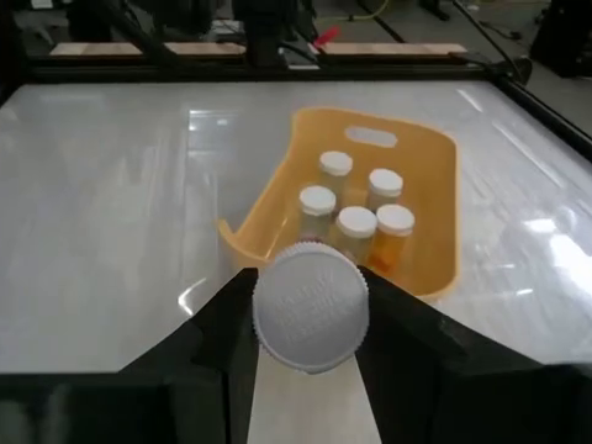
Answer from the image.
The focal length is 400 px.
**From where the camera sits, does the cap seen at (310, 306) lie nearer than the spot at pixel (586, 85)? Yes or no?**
yes

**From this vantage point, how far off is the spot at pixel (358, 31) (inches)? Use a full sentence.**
The distance from the camera to the spot at pixel (358, 31) is 130.3in.

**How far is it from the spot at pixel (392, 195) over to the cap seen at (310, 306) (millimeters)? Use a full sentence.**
The spot at pixel (392, 195) and the cap seen at (310, 306) are 241mm apart.

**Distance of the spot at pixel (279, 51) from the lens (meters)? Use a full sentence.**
The spot at pixel (279, 51) sits 0.601m from the camera.

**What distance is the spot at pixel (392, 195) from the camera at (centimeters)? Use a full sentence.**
The spot at pixel (392, 195) has a depth from the camera of 31.2cm.

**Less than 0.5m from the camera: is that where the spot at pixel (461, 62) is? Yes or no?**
no

